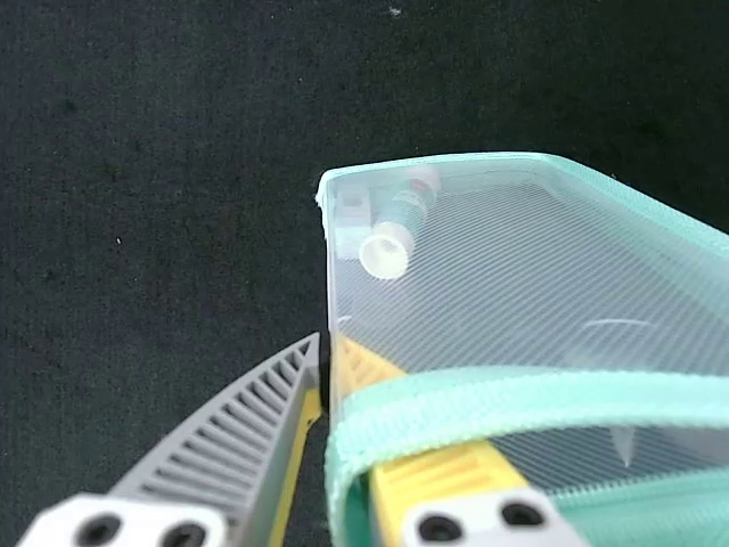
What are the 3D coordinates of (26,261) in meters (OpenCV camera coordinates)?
(-0.171, -0.003, 0.273)

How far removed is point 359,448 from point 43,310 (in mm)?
248

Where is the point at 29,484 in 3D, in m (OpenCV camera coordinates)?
(-0.172, 0.116, 0.275)

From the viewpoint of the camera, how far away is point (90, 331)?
0.275m

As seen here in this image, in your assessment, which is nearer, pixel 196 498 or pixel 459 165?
pixel 196 498

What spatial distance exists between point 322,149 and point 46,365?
0.185 meters

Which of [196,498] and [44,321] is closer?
[196,498]

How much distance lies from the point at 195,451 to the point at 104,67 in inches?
9.72

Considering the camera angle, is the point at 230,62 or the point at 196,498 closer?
the point at 196,498

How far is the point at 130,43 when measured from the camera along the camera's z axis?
0.889ft

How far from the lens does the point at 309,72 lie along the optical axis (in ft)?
0.890

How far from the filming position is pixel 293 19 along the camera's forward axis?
271 mm

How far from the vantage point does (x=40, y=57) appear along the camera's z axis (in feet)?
0.889

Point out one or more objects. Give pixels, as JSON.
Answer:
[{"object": "pouch", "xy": [535, 296]}, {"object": "small white-capped tube", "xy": [393, 234]}]

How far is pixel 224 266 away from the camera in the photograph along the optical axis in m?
0.274

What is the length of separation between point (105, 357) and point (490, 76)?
0.251 m

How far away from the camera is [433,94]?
0.272 meters

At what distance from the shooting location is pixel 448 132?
0.897 feet
